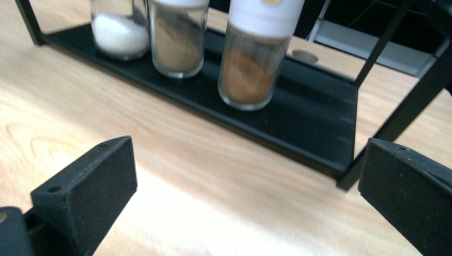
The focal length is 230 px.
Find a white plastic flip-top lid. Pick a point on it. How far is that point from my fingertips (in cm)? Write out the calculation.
Where the fingertips would meet: pixel (243, 141), depth ≈ 11.2 cm
White plastic flip-top lid: pixel (265, 18), depth ≈ 17.7 cm
Ahead = object depth - fingertip depth = 17.7 - 11.2 = 6.5 cm
Right of the fingertips ≈ 2.2 cm
Down from the fingertips ≈ -9.0 cm
Total distance = √(ahead² + right² + down²) = √(6.5² + 2.2² + (-9.0)²) = 11.3 cm
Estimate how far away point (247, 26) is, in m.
0.185
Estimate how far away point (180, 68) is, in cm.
25.7
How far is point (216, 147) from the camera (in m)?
0.214
